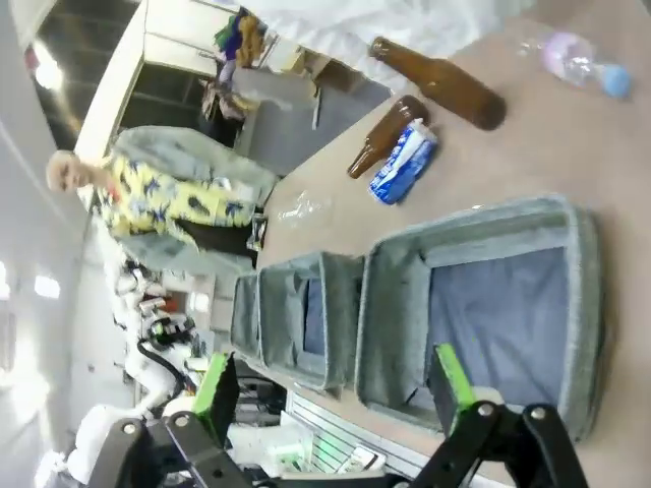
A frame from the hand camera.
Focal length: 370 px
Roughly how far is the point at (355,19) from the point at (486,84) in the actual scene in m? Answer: roughly 0.235 m
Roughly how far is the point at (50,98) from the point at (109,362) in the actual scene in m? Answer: roughly 3.692 m
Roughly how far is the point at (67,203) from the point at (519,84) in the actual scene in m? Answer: roughly 4.661 m
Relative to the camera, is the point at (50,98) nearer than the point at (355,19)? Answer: no
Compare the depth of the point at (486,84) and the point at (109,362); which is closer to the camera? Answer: the point at (486,84)
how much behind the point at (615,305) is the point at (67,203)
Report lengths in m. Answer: roughly 3.361 m
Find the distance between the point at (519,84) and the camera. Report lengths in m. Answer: roughly 0.385 m
